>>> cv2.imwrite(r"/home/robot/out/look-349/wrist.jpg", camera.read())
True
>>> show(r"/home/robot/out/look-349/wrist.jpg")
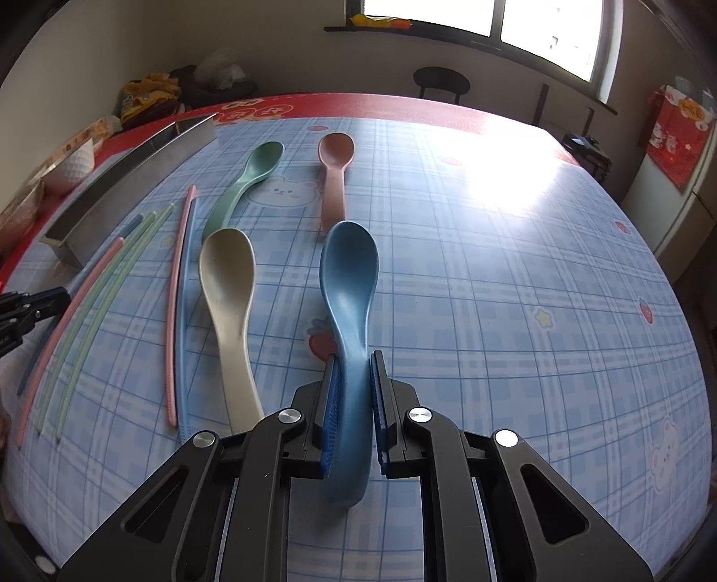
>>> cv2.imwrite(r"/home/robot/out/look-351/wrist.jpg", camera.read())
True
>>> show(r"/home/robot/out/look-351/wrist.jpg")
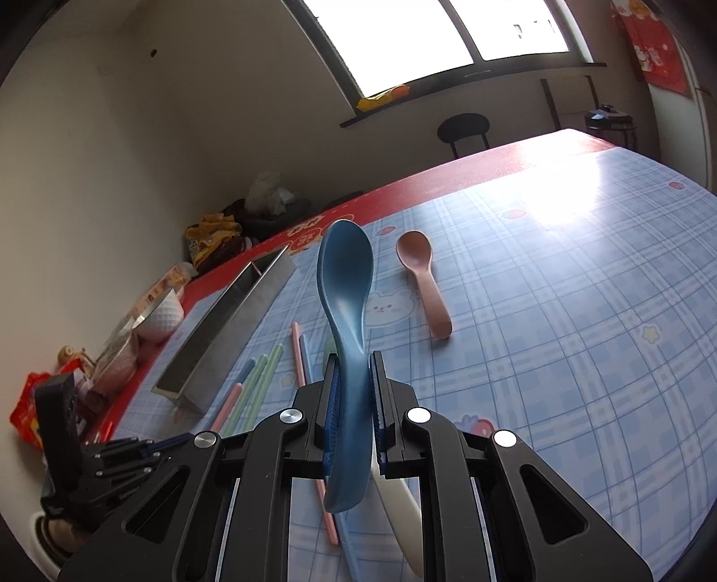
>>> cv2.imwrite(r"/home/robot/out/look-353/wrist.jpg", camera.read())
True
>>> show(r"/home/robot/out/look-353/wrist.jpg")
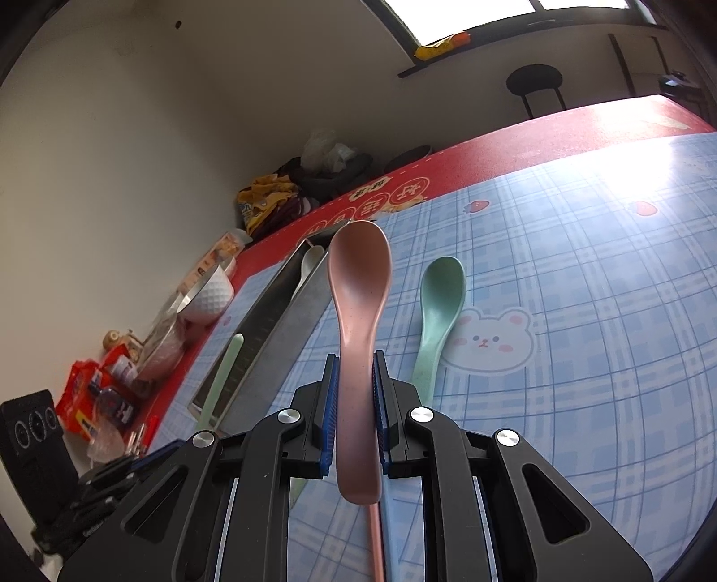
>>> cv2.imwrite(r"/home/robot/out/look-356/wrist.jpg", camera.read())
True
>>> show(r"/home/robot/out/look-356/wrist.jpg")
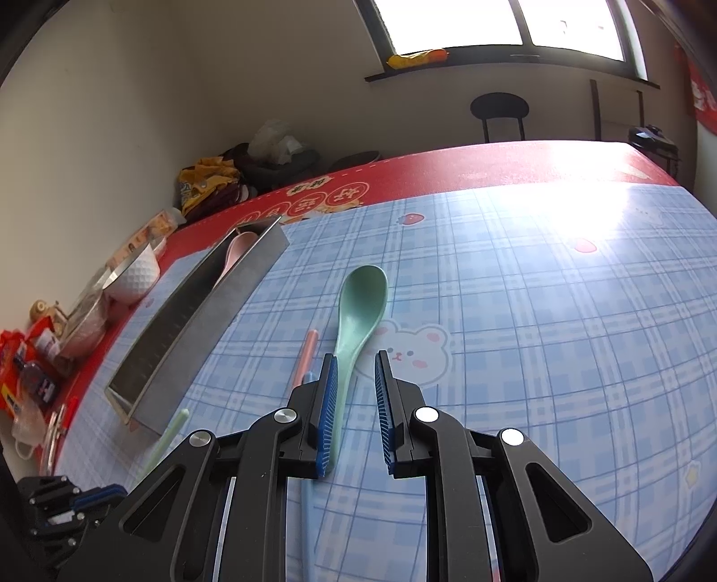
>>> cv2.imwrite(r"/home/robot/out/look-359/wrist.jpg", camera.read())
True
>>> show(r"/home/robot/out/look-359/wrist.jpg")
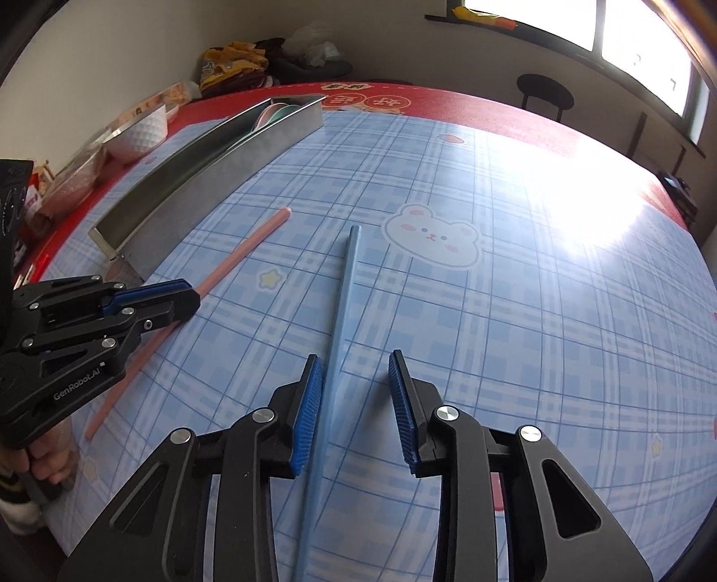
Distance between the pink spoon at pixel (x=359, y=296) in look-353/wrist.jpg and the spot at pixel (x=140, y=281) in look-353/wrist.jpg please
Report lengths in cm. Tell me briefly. Close to 90.2 cm.
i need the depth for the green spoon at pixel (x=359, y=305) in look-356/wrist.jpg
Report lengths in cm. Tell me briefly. Around 20.5 cm.
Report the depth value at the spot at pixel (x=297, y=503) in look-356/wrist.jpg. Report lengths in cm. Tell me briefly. 11.9 cm.
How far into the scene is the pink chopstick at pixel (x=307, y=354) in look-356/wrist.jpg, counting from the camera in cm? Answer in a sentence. I'd say 19.2 cm.
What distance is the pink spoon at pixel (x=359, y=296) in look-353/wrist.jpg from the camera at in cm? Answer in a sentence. I'd estimate 13.9 cm.
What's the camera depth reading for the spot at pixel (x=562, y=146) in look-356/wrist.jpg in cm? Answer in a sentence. I'd say 32.9 cm.
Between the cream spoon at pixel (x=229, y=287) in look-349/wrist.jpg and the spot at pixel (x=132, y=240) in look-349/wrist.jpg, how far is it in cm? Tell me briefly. Roughly 13.8 cm.
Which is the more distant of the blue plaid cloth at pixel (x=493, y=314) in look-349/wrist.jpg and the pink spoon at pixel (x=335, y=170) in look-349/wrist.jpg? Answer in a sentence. The pink spoon is further away.
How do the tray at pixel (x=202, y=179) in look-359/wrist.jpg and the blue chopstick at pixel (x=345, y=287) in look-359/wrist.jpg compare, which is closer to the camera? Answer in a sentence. The blue chopstick is in front.
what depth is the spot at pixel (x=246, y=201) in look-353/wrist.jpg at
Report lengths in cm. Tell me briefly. Roughly 105.1 cm from the viewpoint.
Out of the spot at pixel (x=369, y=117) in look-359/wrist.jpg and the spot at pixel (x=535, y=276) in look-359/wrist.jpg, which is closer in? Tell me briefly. Going with the spot at pixel (x=535, y=276) in look-359/wrist.jpg.
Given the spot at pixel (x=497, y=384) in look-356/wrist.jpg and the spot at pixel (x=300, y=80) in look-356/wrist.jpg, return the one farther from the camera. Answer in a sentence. The spot at pixel (x=300, y=80) in look-356/wrist.jpg is deeper.
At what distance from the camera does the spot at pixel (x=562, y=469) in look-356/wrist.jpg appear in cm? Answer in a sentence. That's 8.5 cm.
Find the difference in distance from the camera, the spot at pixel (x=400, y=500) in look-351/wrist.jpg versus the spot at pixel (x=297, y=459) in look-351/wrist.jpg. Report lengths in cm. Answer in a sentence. Depth difference is 3.8 cm.
